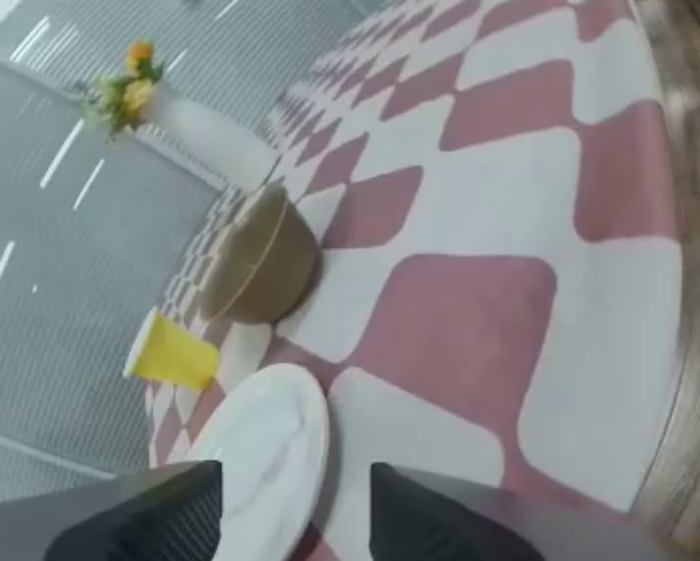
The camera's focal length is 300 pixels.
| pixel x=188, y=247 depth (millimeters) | 959 |
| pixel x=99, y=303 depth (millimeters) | 789 |
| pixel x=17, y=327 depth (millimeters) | 619 |
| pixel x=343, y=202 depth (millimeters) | 303 |
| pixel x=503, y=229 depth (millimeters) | 166 |
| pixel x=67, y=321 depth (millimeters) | 724 |
